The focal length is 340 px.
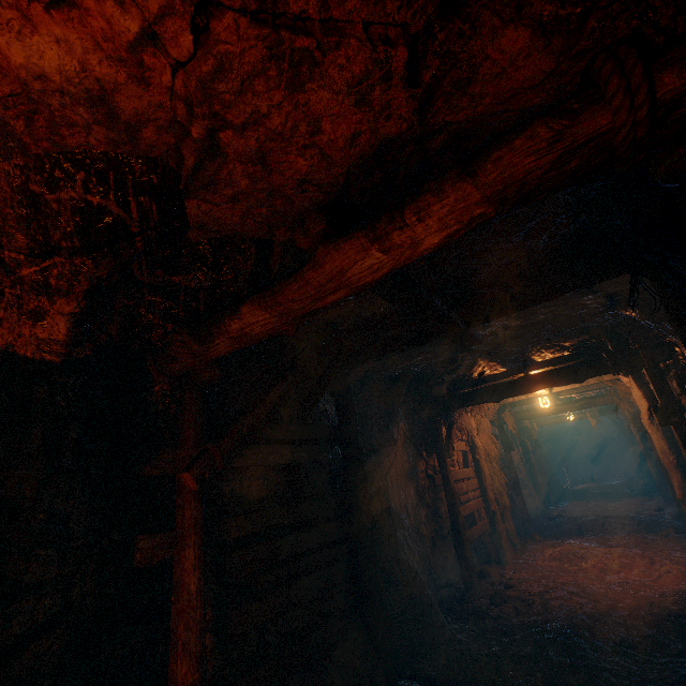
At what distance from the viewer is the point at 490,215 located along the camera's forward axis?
1604 millimetres

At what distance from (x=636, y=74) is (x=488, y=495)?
1008cm

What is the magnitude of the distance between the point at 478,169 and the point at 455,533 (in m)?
7.79

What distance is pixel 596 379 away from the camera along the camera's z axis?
382 inches

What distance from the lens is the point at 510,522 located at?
9.95 meters

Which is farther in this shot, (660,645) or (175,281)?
(660,645)

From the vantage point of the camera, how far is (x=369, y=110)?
194cm

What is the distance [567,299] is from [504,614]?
548cm

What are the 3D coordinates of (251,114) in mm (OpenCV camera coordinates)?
(-518, -1293, 1938)

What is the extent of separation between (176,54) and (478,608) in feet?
27.0

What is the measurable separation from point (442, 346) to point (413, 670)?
4.79 metres

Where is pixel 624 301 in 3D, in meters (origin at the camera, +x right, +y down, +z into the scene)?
(4.26, -0.62, 5.19)

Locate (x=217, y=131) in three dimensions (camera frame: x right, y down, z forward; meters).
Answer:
(-0.74, -1.25, 2.02)

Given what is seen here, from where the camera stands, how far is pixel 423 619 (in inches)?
209

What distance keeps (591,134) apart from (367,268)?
3.77ft

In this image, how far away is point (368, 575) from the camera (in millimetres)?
4504

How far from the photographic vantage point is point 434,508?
805 cm

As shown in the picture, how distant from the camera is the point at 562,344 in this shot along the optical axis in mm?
6867

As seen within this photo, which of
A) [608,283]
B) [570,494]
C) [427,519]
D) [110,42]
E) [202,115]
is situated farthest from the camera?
[570,494]

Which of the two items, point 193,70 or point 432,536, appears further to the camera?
point 432,536

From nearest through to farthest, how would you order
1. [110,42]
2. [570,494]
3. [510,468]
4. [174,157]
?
[110,42], [174,157], [510,468], [570,494]

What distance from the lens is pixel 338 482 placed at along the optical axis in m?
5.22

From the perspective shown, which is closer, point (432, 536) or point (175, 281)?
point (175, 281)
